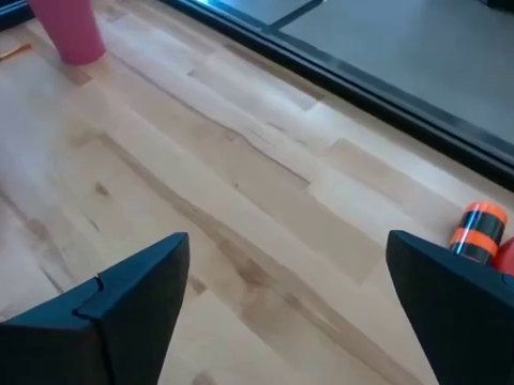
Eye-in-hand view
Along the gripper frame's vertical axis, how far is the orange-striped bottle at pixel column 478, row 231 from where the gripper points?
0.079 metres down
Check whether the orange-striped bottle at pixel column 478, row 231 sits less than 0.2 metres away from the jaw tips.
no
